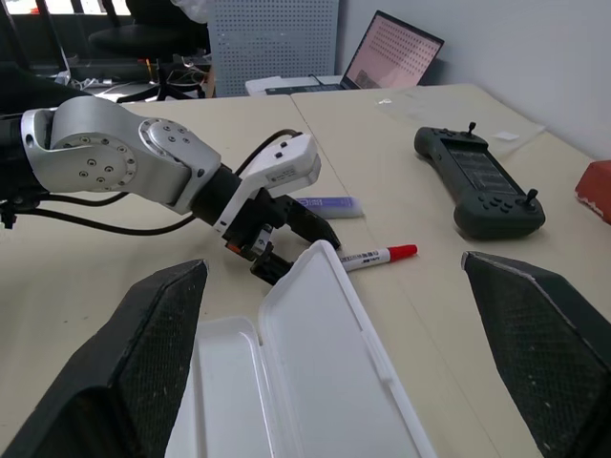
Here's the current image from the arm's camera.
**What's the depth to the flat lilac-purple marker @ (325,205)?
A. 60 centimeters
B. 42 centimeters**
B

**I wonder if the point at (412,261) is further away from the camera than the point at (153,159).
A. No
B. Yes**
B

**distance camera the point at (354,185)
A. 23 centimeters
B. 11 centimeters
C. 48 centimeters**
C

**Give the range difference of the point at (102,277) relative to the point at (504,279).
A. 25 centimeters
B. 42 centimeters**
A

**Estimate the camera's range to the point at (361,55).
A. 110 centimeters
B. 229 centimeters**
A

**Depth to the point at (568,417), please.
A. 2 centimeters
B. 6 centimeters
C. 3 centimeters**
B

